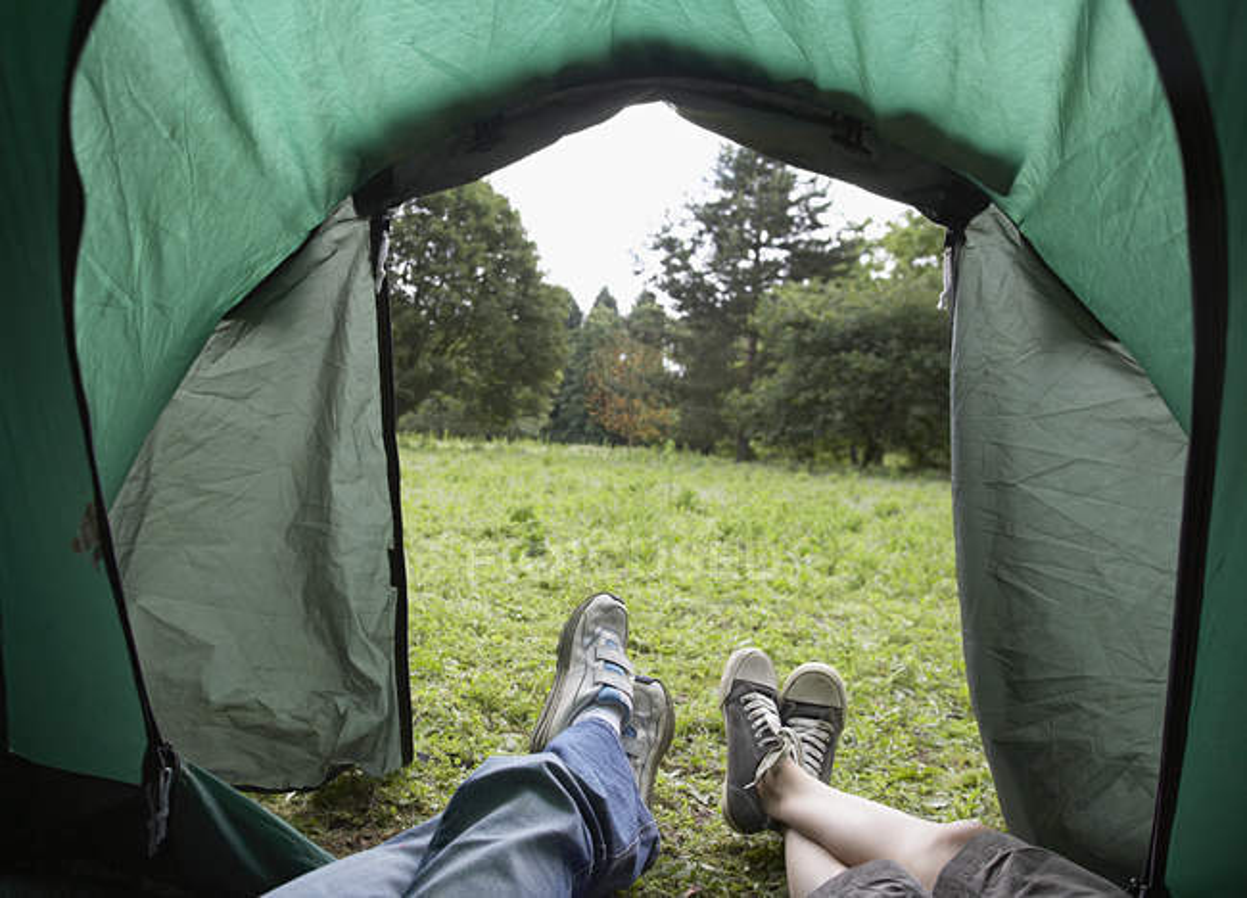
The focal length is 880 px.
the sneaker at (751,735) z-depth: 1.215 meters
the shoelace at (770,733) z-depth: 1.208 meters
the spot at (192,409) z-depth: 1.090 meters
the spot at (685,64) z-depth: 1.055 meters
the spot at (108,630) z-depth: 0.822 meters
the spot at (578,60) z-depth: 1.052 meters
